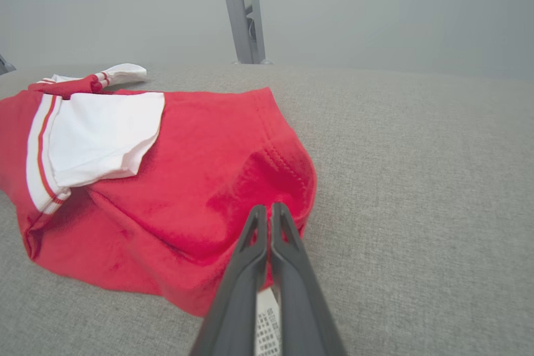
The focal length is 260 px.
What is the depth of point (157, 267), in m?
0.136
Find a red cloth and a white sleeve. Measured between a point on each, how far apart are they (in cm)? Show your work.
Red cloth: at (139, 235), depth ~ 15.1 cm
White sleeve: at (104, 132), depth ~ 20.1 cm
Offset in the image plane ~ 8.8 cm
Depth offset = 20.1 - 15.1 = 5.0 cm
Straight-line distance = sqrt(offset in the image plane**2 + depth offset**2) = sqrt(8.8**2 + 5.0**2) = 10.1 cm
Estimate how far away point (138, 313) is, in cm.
13.8
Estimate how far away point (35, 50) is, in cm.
82.4
